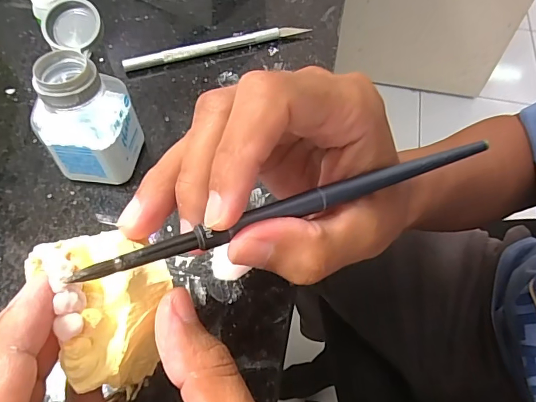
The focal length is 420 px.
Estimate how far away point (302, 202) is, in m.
0.14
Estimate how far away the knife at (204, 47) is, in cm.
30.4
